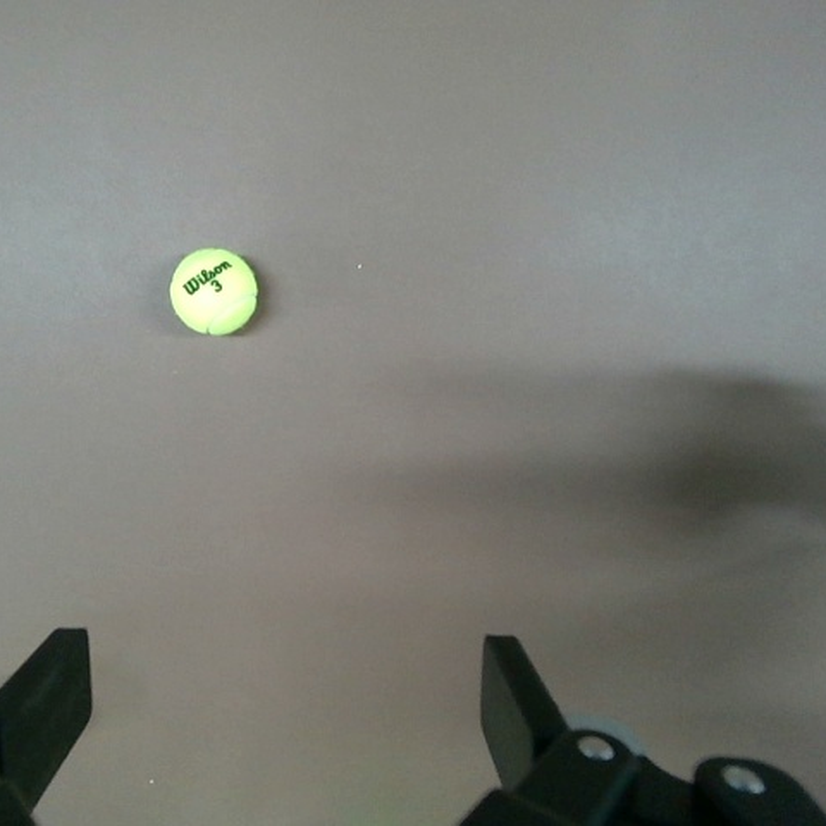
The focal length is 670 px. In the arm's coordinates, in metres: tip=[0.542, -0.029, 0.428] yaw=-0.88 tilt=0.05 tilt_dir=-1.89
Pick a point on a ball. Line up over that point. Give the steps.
Ball: at (214, 288)
Spot straight below the gripper: (304, 426)
Gap right in the image ≈ -0.066 m
Gap up in the image ≈ 0.118 m
Image right, in the arm's axes = (cos(yaw), sin(yaw)) = (cos(-0.88), sin(-0.88)) = (0.637, -0.771)
Image up, in the arm's axes = (-sin(yaw), cos(yaw)) = (0.771, 0.637)
Move = gap right × image right + gap up × image up = -0.066 × (0.637, -0.771) + 0.118 × (0.771, 0.637) = (0.049, 0.126) m
Target = tip + move = (0.542, -0.029) + (0.049, 0.126) = (0.591, 0.097) m
Distance to move = √(0.049² + 0.126²) = 0.135 m
Lined up before moving (within 0.02 m)? 0.135 ≥ 0.02, so no
